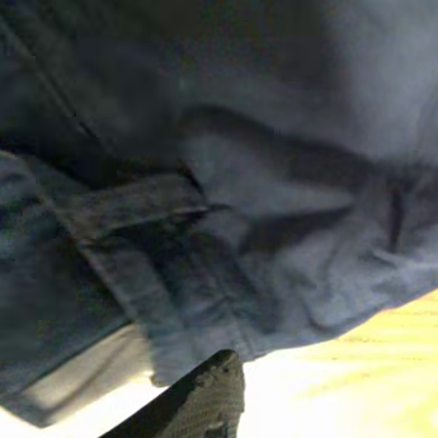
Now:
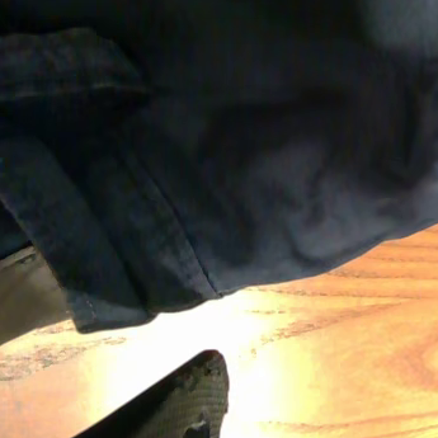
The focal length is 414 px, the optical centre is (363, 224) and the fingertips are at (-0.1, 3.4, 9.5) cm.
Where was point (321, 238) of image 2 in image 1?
[331, 310]
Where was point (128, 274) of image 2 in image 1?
[192, 342]
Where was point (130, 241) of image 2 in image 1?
[194, 318]
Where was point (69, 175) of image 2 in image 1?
[158, 274]
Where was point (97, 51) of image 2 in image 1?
[177, 188]
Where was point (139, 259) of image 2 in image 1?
[199, 331]
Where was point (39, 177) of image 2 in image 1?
[139, 276]
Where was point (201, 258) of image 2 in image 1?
[242, 328]
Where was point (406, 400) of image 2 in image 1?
out of view
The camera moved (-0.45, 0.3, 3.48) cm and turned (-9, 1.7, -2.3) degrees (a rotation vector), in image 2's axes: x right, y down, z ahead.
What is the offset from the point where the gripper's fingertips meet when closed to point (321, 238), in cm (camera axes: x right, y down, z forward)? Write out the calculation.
Same point in image 1: (331, 310)
Lens distortion: small
Without the rotation = (331, 310) rotated by (9, -1.7, 2.3) degrees = (317, 242)
Shift in x = 317 - 321 = -4 px, too small to triangulate
Depth ≈ 11.6 cm
Right of the camera = (x - centre x) × depth / focal length = (321 - 363) × 11.6 / 414 = -1.2 cm
Down from the camera = (y - centre y) × depth / focal length = (238 - 224) × 11.6 / 414 = 0.4 cm
Offset = (right, down, depth) - fingertips = (-1.2, 0.4, 11.6) - (-0.1, 3.4, 9.5) = (-1.1, -3.0, 2.1) cm
Between the fingers? no
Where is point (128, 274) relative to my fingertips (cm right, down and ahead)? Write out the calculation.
Same point in image 1: (192, 342)
Lens distortion: small
Without the rotation = (192, 342) rotated by (9, -1.7, 2.3) degrees = (180, 268)
Shift in x = 180 - 128 = 52 px
Pixels from centre = 180 - 363 = -183 px
Depth = (focal length × move right - pixels from centre × move ahead) / shift = (414 × (-0.45) - (-183) × 3.48) / 52 = (-186.3 - (-636.84)) / 52 = 450.54 / 52 = 8.7 cm
Right of the camera = (x - centre x) × depth / focal length = (128 - 363) × 8.7 / 414 = -4.9 cm
Down from the camera = (y - centre y) × depth / focal length = (274 - 224) × 8.7 / 414 = 1.1 cm
Offset = (right, down, depth) - fingertips = (-4.9, 1.1, 8.7) - (-0.1, 3.4, 9.5) = (-4.8, -2.3, -0.8) cm
Between the fingers? no
